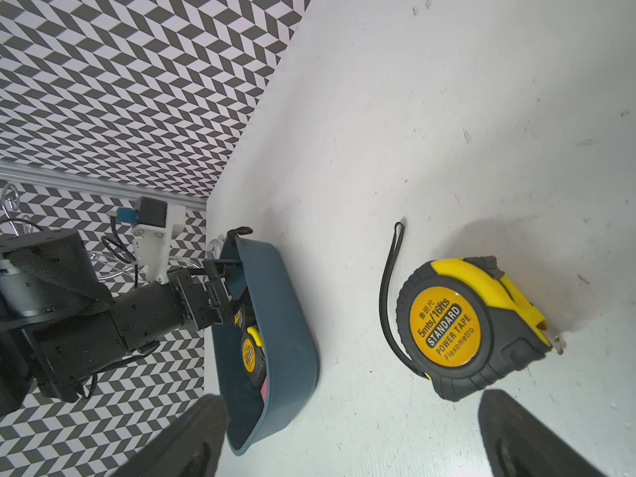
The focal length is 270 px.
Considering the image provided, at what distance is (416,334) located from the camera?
15.3 cm

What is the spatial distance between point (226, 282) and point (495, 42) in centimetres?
32.1

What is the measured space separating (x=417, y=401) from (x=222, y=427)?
154mm

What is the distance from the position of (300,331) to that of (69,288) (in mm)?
213

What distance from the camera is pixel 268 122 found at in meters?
0.46

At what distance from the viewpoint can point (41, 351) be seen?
0.24 metres

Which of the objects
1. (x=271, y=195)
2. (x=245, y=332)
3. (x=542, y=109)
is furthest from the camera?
(x=271, y=195)

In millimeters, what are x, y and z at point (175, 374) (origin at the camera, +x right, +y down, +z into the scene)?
(-371, 333, 702)

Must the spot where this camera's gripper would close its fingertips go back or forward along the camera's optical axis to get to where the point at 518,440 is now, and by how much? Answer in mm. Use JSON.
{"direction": "back", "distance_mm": 29}

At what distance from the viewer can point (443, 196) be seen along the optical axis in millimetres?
186

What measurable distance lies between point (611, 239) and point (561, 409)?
0.263ft

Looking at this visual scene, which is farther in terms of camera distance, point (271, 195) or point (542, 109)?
point (271, 195)

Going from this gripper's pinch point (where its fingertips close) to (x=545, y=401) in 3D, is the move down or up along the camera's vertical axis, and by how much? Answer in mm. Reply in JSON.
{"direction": "down", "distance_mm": 25}

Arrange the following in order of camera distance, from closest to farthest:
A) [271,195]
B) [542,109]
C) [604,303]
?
[604,303]
[542,109]
[271,195]

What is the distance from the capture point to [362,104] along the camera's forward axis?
265 millimetres

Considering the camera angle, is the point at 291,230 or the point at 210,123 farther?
the point at 210,123

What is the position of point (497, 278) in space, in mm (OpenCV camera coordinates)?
(94, 19, 134)

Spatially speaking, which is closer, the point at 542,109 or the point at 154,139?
the point at 542,109

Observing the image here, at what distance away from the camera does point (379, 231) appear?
23.3cm

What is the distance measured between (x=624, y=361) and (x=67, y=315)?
0.38m

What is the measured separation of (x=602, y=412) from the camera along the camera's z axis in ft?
0.37

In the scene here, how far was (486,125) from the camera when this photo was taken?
0.543ft

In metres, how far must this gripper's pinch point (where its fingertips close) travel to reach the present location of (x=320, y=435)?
0.23

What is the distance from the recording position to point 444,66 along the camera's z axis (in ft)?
0.64

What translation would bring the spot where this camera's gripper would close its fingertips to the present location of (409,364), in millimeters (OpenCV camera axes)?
(61, 30, 92)

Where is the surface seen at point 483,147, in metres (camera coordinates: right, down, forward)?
(0.105, -0.053, 0.165)

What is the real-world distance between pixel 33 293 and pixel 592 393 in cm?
38.0
